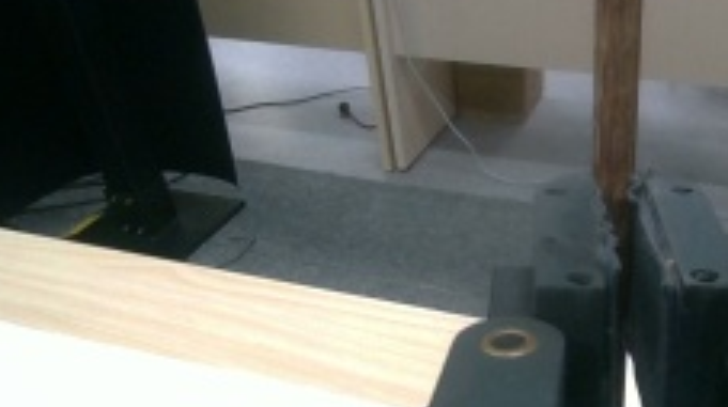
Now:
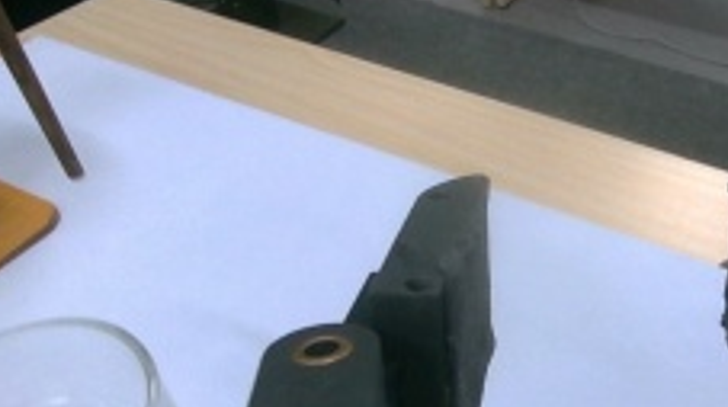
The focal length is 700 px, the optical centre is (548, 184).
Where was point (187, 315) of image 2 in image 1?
out of view
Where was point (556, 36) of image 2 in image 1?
[459, 192]
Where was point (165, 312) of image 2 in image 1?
out of view
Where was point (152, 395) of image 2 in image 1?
out of view
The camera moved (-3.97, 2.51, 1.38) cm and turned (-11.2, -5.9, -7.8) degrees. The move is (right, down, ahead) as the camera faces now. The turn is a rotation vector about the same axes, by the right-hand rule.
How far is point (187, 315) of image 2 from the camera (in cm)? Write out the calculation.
In image 1: out of view, so can't triangulate
Depth ~ 31.0 cm
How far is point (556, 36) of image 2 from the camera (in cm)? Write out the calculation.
In image 1: (459, 192)
Lens distortion: small
Without the rotation = (459, 192) rotated by (11.2, 5.9, 7.8) degrees = (540, 47)
Disparity in x = 540 - 556 = -16 px
Pixels from centre = 540 - 548 = -8 px
Depth = (focal length * move right - pixels from centre * move ahead) / disparity = (700 * (-3.97) - (-8) * 1.38) / (-16) = (-2779 - (-11.04)) / (-16) = -2767.96 / (-16) = 173.0 cm
